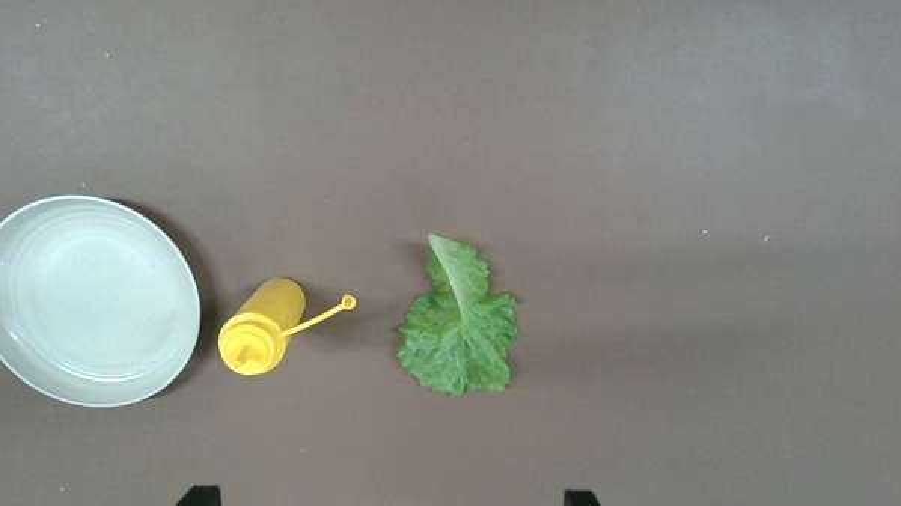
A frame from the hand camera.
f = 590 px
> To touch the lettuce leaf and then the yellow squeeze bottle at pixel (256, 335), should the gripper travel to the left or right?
Left
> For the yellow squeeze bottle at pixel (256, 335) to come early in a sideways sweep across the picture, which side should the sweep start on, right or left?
Left
